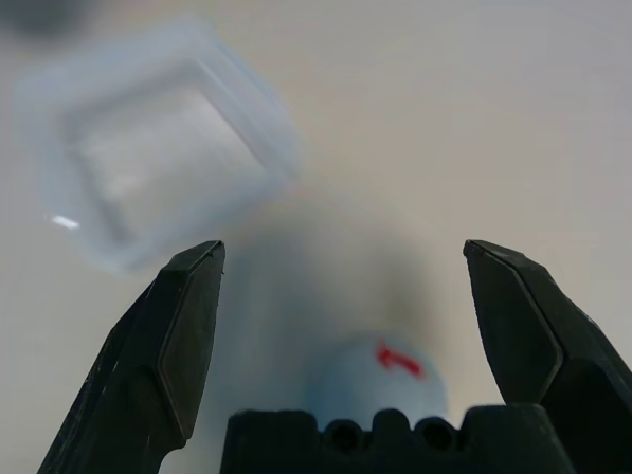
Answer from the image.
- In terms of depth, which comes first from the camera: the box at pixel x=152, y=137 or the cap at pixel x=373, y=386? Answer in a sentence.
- Between the box at pixel x=152, y=137 and the cap at pixel x=373, y=386, the one more in the foreground is the cap.
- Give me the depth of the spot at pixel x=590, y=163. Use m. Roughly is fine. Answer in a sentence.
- From the viewpoint of this photo, the spot at pixel x=590, y=163 is 0.24 metres away.
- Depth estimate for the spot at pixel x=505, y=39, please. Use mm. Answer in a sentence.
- The estimated depth of the spot at pixel x=505, y=39 from the camera is 301 millimetres.
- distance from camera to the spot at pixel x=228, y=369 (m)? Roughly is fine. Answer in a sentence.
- Measured from the camera, the spot at pixel x=228, y=369 is 0.19 metres away.
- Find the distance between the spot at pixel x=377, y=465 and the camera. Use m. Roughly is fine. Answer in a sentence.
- The spot at pixel x=377, y=465 lies at roughly 0.06 metres from the camera.
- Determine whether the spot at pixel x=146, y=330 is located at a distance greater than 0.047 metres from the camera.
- yep
